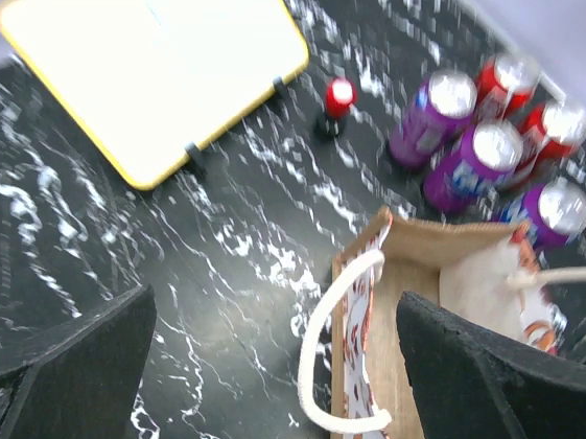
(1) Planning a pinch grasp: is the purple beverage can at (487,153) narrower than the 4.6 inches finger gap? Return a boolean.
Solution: True
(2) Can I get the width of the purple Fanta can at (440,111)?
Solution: 2.4 inches
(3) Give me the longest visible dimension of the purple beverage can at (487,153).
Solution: 4.8 inches
